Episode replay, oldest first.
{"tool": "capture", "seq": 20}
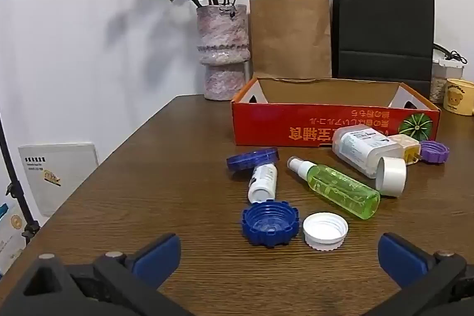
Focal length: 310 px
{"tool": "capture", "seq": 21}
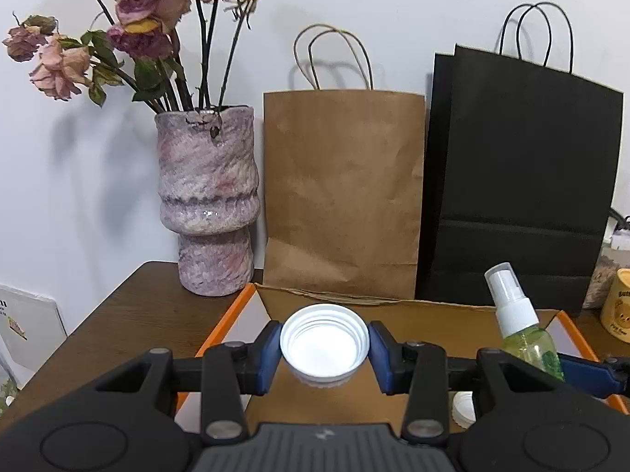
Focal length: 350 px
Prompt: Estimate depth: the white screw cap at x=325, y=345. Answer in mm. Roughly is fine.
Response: around 138 mm

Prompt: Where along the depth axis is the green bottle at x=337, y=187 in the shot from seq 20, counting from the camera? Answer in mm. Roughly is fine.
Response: around 315 mm

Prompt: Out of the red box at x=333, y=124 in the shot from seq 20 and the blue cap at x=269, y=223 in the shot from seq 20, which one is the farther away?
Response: the red box

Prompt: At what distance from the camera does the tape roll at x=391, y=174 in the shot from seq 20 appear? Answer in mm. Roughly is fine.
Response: around 324 mm

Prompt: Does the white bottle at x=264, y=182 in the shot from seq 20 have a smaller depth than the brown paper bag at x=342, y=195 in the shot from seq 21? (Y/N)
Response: Y

